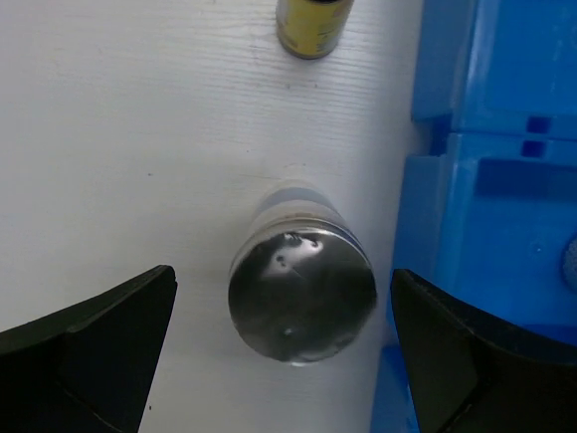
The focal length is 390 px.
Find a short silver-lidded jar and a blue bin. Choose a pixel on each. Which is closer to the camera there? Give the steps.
Short silver-lidded jar: at (303, 296), depth ≈ 14.5 cm
Blue bin: at (515, 62), depth ≈ 27.0 cm
Comparison: 14.5 < 27.0
Closer to the camera: short silver-lidded jar
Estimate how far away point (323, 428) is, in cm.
33.2
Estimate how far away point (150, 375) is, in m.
0.13
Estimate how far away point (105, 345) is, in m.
0.10
